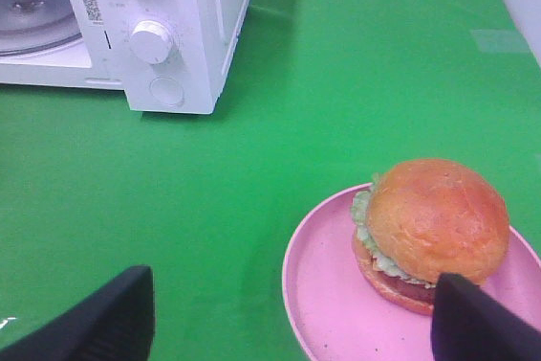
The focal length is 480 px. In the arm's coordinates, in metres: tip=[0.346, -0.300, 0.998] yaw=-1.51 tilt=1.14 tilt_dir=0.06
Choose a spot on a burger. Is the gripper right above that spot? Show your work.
Burger: at (431, 235)
Where the gripper would land: below the picture
Error right in the picture ≈ 0.098 m
Error up in the picture ≈ 0.142 m
Picture right, in the arm's axes = (cos(yaw), sin(yaw)) = (cos(-1.51), sin(-1.51)) = (0.061, -0.998)
Picture up, in the arm's axes = (-sin(yaw), cos(yaw)) = (0.998, 0.061)
Move = error right · picture right + error up · picture up = 0.098 · (0.061, -0.998) + 0.142 · (0.998, 0.061) = (0.148, -0.089) m
Goal = tip + move = (0.346, -0.300) + (0.148, -0.089) = (0.494, -0.389) m
Length of the move = √(0.148² + (-0.089)²) = 0.173 m
Lined up (within 0.02 m)? 0.173 ≥ 0.02, so no
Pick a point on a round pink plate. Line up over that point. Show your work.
Round pink plate: at (336, 321)
Where the gripper would land: below the picture
Error right in the picture ≈ 0.036 m
Error up in the picture ≈ 0.122 m
Picture right, in the arm's axes = (cos(yaw), sin(yaw)) = (cos(-1.51), sin(-1.51)) = (0.061, -0.998)
Picture up, in the arm's axes = (-sin(yaw), cos(yaw)) = (0.998, 0.061)
Move = error right · picture right + error up · picture up = 0.036 · (0.061, -0.998) + 0.122 · (0.998, 0.061) = (0.124, -0.028) m
Goal = tip + move = (0.346, -0.300) + (0.124, -0.028) = (0.470, -0.328) m
Length of the move = √(0.124² + (-0.028)²) = 0.127 m
Already lined up (within 0.02 m)? 0.127 ≥ 0.02, so no
